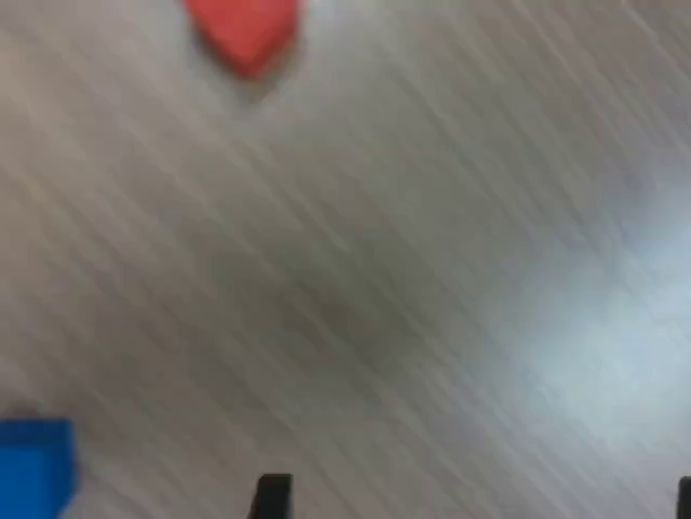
Q1. What's the camera depth reading for the spot at pixel (x=286, y=264)?
A1. 0.215 metres

Q2. Say the depth of the spot at pixel (x=261, y=275).
A2. 0.215 metres

Q3. Depth of the spot at pixel (x=433, y=467) from the viewer?
A3. 0.227 metres

Q4. Give the depth of the spot at pixel (x=69, y=428) relative to the camera.
A4. 0.211 metres

Q5. Distance of the spot at pixel (x=69, y=428) relative to the spot at pixel (x=261, y=275)?
A5. 0.077 metres

Q6. depth from camera for the spot at pixel (x=352, y=201)
A6. 0.215 metres

Q7. Depth reading at the spot at pixel (x=593, y=359)?
A7. 0.228 metres

